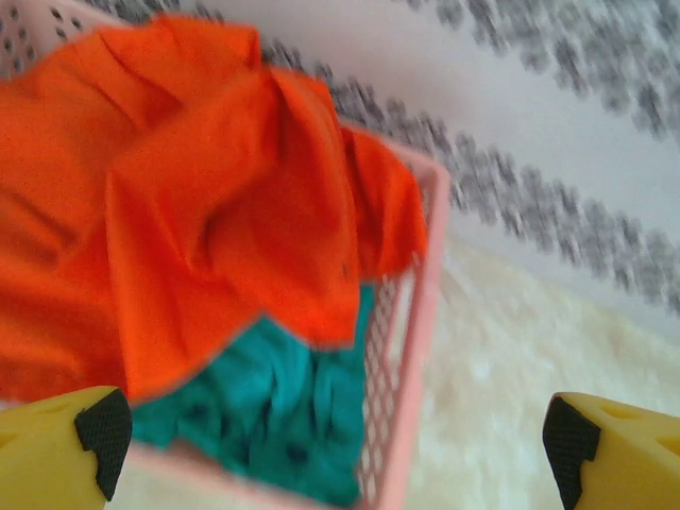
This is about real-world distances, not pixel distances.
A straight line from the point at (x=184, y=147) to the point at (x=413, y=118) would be 0.182 metres long.
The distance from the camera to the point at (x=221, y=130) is 0.199 metres.
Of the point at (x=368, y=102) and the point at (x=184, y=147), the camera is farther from the point at (x=368, y=102).
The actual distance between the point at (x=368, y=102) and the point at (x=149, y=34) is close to 0.153 metres.
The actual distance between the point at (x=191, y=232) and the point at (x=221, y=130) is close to 0.057 metres.
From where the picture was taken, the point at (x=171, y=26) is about 0.258 metres away.
